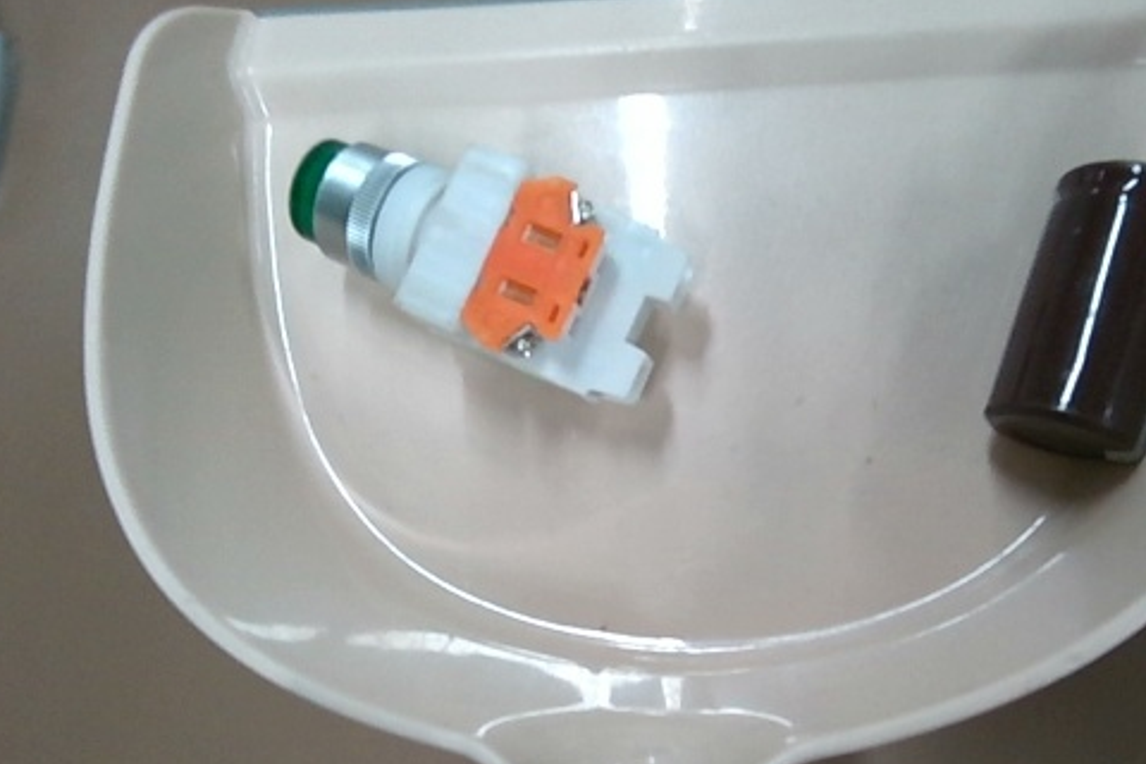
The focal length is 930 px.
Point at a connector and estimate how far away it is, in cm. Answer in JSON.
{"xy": [493, 254], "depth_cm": 20.2}
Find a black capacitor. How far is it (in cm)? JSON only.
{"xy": [1099, 330], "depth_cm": 18.0}
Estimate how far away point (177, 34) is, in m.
0.208
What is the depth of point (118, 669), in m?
0.331
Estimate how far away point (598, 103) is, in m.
0.221
